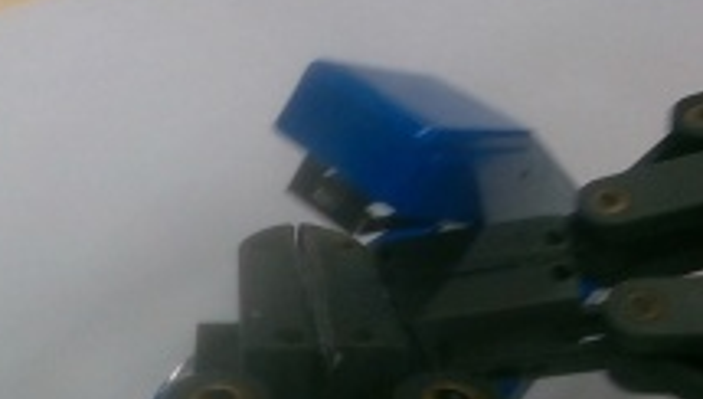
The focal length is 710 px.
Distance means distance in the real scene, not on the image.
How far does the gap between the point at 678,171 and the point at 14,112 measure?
196 millimetres

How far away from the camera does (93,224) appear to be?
19.7 cm

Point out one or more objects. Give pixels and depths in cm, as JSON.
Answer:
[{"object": "raised lid", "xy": [416, 152], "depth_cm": 9.5}]

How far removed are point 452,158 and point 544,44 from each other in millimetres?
231

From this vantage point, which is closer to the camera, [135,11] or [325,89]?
[325,89]

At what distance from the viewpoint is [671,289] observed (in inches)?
4.04

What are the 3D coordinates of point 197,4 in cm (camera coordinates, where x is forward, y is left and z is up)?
(29.2, 6.4, 8.0)

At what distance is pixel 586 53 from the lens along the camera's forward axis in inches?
12.28

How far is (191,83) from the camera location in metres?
0.254

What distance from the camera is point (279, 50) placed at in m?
0.278

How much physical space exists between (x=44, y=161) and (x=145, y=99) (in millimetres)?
45

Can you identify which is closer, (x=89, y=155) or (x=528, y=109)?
(x=89, y=155)

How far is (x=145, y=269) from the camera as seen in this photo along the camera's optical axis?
18.9 centimetres

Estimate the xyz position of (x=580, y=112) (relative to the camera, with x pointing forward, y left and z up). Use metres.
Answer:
(0.280, -0.081, 0.031)

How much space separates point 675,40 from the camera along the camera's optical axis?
0.330m

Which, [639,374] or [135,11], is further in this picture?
[135,11]

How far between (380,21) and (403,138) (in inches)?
8.68

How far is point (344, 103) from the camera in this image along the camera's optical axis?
0.318 ft
